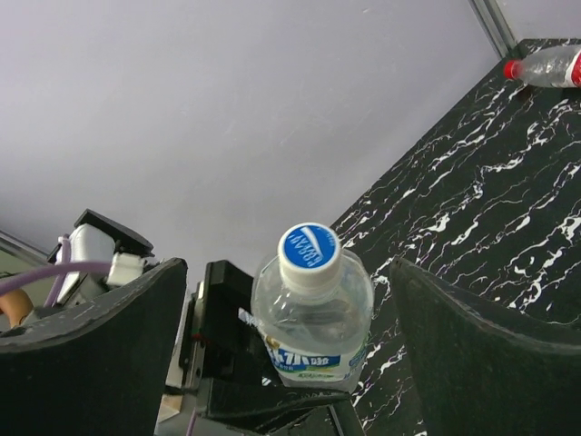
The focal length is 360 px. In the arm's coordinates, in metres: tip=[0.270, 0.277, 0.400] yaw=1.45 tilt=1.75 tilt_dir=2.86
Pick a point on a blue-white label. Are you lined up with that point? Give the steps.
Blue-white label: at (311, 244)
Where the gripper would land if lowered straight down: (306, 281)
Gap right in the picture ≈ 0.006 m
Gap up in the picture ≈ 0.019 m
Picture right, in the arm's axes = (cos(yaw), sin(yaw)) = (cos(1.45), sin(1.45)) = (0.121, 0.993)
Picture up, in the arm's axes = (-sin(yaw), cos(yaw)) = (-0.993, 0.121)
Move = gap right × picture right + gap up × picture up = 0.006 × (0.121, 0.993) + 0.019 × (-0.993, 0.121) = (-0.018, 0.008) m
Target = tip + move = (0.270, 0.277) + (-0.018, 0.008) = (0.252, 0.285) m
Distance to move = √((-0.018)² + 0.008²) = 0.01970 m
Lined up (within 0.02 m)? 0.01970 < 0.02, so yes
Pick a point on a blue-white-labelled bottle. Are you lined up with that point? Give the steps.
Blue-white-labelled bottle: at (313, 288)
Where the gripper would land if lowered straight down: (306, 281)
Gap right in the picture ≈ -0.005 m
Gap up in the picture ≈ 0.007 m
Picture right, in the arm's axes = (cos(yaw), sin(yaw)) = (cos(1.45), sin(1.45)) = (0.121, 0.993)
Picture up, in the arm's axes = (-sin(yaw), cos(yaw)) = (-0.993, 0.121)
Move = gap right × picture right + gap up × picture up = -0.005 × (0.121, 0.993) + 0.007 × (-0.993, 0.121) = (-0.008, -0.004) m
Target = tip + move = (0.270, 0.277) + (-0.008, -0.004) = (0.262, 0.273) m
Distance to move = √((-0.008)² + (-0.004)²) = 0.009 m
Lined up (within 0.02 m)? 0.009 < 0.02, so yes
